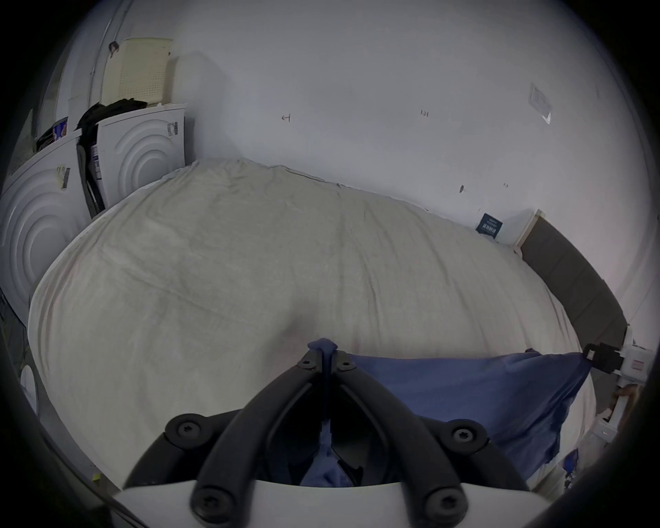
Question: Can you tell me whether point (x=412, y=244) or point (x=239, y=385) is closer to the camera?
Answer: point (x=239, y=385)

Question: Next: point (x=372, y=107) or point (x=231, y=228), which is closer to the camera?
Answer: point (x=231, y=228)

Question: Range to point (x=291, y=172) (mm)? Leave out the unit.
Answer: 841

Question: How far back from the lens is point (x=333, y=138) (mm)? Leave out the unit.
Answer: 835

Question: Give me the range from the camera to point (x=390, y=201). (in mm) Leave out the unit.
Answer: 848

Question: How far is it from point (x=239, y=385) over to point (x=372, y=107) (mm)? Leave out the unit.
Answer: 1073

